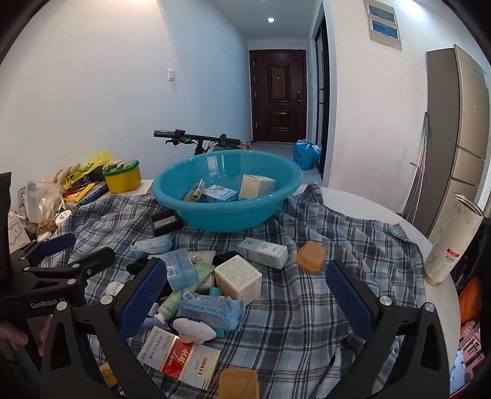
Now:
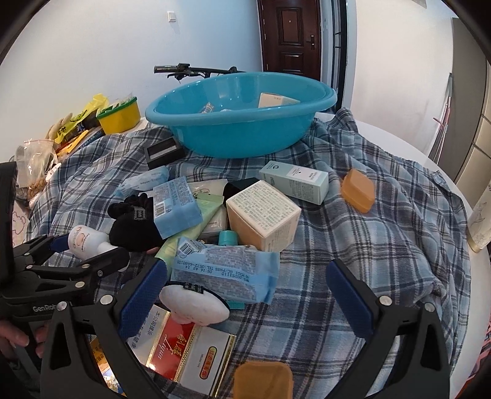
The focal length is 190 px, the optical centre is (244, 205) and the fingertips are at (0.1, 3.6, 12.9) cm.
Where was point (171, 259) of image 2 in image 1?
[177, 303]
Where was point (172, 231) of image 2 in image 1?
[179, 286]
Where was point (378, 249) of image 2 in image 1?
[321, 298]
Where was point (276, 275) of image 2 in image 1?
[243, 314]
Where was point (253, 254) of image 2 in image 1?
[229, 301]
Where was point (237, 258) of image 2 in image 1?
[219, 303]
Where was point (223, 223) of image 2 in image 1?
[212, 282]
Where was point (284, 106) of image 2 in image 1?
[259, 195]
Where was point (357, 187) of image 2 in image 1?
[307, 257]
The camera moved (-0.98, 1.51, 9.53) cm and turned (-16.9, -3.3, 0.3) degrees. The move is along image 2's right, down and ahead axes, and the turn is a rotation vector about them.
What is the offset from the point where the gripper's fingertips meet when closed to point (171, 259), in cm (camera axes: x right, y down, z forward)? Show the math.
Same point in image 1: (177, 303)
Lens distortion: too large to triangulate
Estimated depth ≈ 14.6 cm
Right of the camera ≈ -6.1 cm
Down from the camera ≈ 4.6 cm
From the fingertips = (right, down, depth) − fingertips = (-6.1, 4.6, 14.6) − (0.1, 3.6, 12.9) = (-6.2, 1.0, 1.7) cm
Between the fingers? no
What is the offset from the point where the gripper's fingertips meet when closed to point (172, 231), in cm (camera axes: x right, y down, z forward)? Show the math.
Same point in image 1: (179, 286)
Lens distortion: too large to triangulate
Estimated depth ≈ 15.3 cm
Right of the camera ≈ -6.2 cm
Down from the camera ≈ 2.3 cm
From the fingertips = (right, down, depth) − fingertips = (-6.2, 2.3, 15.3) − (0.1, 3.6, 12.9) = (-6.3, -1.3, 2.4) cm
Between the fingers? no
